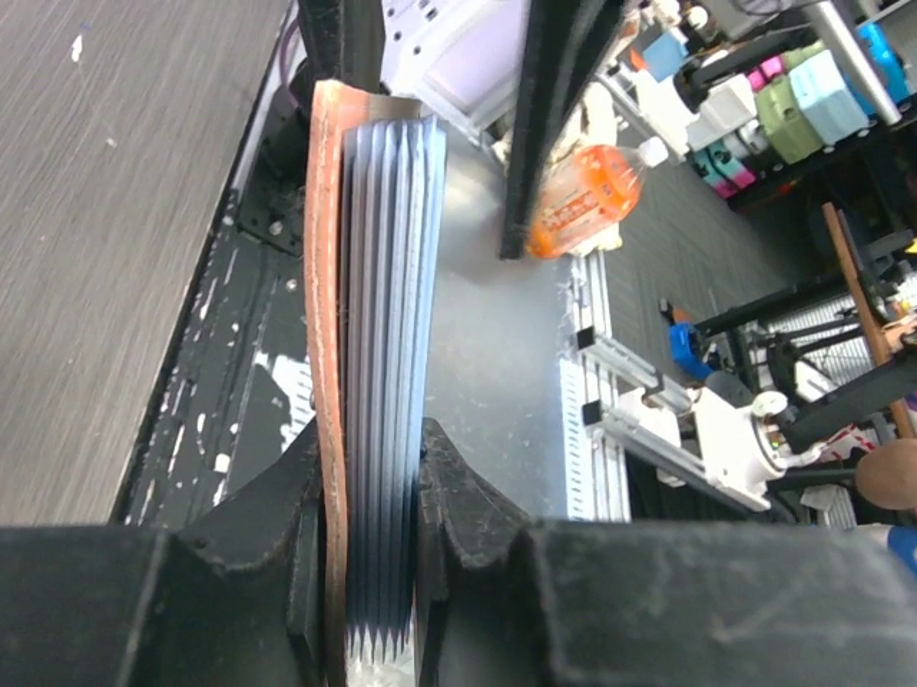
The camera is separated from the cover at pixel (324,286) by 9.4 centimeters.
The lateral offset of the cover at pixel (324,286) from the gripper fingertips is 0.6 centimeters left.
